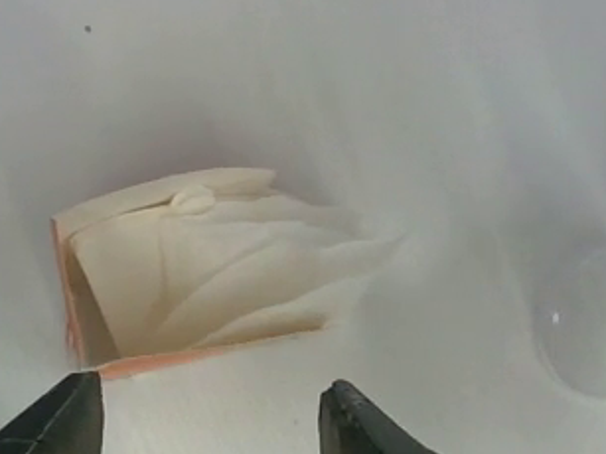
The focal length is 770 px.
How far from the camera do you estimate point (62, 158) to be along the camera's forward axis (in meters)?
0.374

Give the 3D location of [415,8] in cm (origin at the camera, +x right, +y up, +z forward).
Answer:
(5.8, 11.5, 43.5)

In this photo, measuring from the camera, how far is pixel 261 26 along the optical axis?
409 millimetres

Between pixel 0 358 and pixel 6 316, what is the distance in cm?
2.0

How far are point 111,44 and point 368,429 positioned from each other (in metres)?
0.317

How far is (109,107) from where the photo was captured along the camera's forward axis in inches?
15.09

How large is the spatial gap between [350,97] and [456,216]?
0.085m

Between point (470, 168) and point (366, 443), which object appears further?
point (470, 168)

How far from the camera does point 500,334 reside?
431 millimetres

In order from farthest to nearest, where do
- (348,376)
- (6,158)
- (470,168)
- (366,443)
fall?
(470,168) → (348,376) → (6,158) → (366,443)

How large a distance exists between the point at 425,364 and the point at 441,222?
7.6 centimetres

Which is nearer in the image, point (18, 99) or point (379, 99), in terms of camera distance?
point (18, 99)

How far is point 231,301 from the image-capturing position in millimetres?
305

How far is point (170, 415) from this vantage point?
1.235ft

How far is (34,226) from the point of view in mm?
367

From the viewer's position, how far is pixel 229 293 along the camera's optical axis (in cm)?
30.5

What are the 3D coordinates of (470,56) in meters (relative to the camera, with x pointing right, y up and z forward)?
(0.089, 0.091, 0.441)

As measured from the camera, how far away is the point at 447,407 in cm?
41.8

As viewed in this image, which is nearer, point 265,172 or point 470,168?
point 265,172

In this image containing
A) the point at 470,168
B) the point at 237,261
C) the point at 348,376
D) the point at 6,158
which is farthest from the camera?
the point at 470,168

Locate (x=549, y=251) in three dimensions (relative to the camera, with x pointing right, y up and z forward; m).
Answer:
(0.134, -0.015, 0.444)

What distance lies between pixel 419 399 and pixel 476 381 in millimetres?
34

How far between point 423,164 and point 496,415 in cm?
14.1
